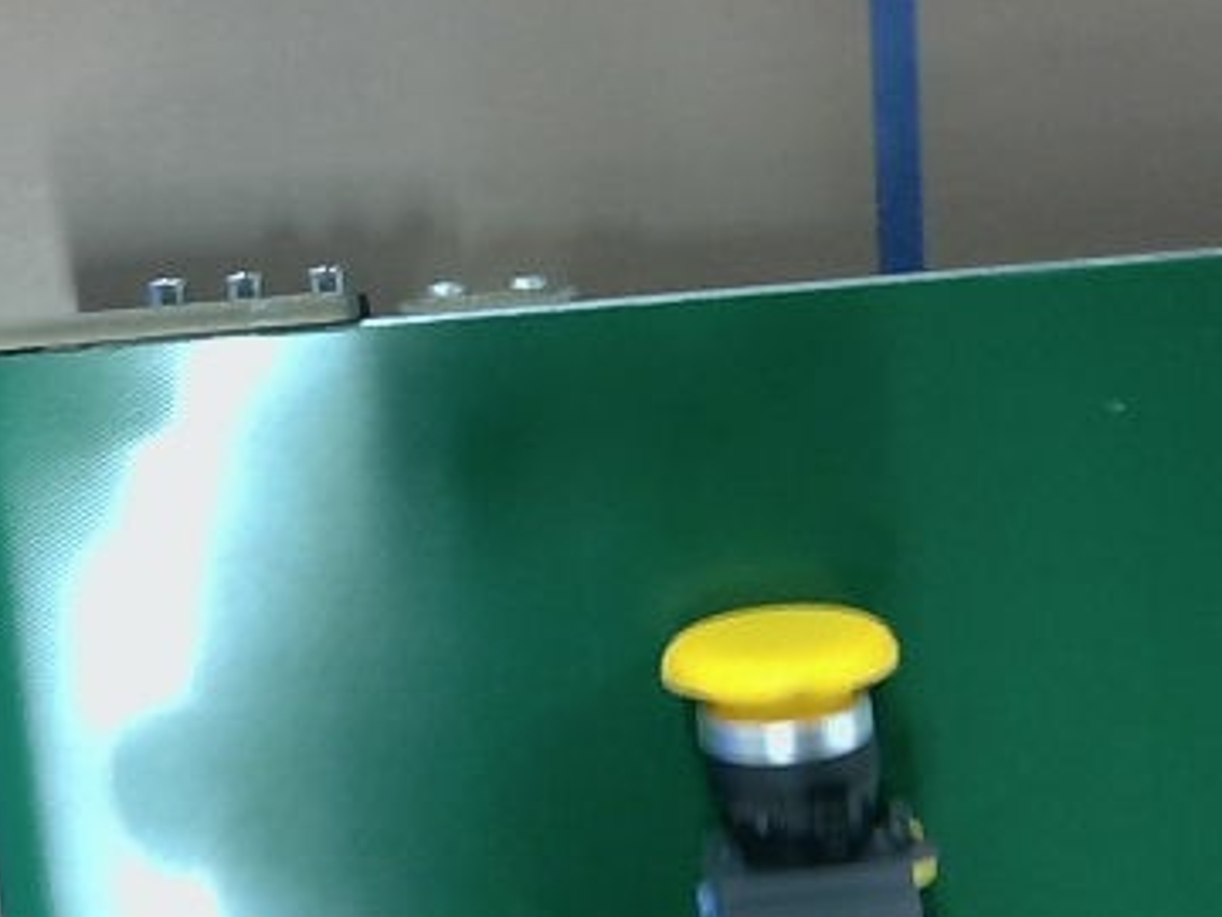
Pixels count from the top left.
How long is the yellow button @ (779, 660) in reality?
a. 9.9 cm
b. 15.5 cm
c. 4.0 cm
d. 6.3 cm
c
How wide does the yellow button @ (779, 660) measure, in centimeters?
2.0 cm
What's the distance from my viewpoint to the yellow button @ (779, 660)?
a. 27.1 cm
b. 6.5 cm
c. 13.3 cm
a
